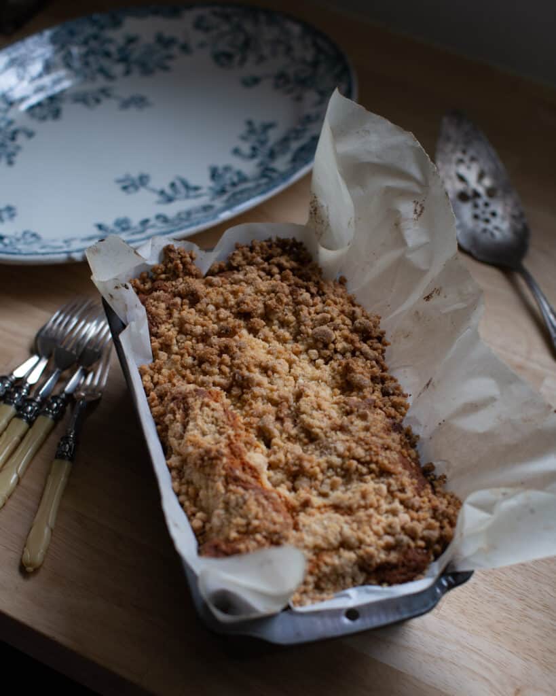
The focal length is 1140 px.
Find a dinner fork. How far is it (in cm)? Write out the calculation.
Pixel: (62, 465)
Endpoints: (27, 570), (108, 342)
Apparent size = √((108 − 27)² + (570 − 342)²) = 242 px
Physical size ≈ 13.7 cm
Distance from the camera = focal length × physical size / apparent size = 1140 × 13.7 / 242 = 64.5 cm
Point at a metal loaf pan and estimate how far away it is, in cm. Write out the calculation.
Pixel: (309, 620)
Endpoints: (103, 302), (367, 629)
Apparent size = √((367 − 103)² + (629 − 302)²) = 420 px
Physical size ≈ 19.9 cm
Distance from the camera = focal length × physical size / apparent size = 1140 × 19.9 / 420 = 54.0 cm
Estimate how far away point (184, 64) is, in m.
0.949
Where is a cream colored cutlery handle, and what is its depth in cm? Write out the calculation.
Pixel: (45, 515)
Endpoints: (28, 571), (63, 459)
Apparent size = √((63 − 28)² + (571 − 459)²) = 117 px
Physical size ≈ 6.5 cm
Distance from the camera = focal length × physical size / apparent size = 1140 × 6.5 / 117 = 63.3 cm
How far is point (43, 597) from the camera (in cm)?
60.7
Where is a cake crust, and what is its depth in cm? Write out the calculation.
Pixel: (287, 419)
Endpoints: (173, 247), (396, 581)
Apparent size = √((396 − 173)² + (581 − 247)²) = 402 px
Physical size ≈ 21.6 cm
Distance from the camera = focal length × physical size / apparent size = 1140 × 21.6 / 402 = 61.3 cm
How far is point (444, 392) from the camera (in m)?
0.633
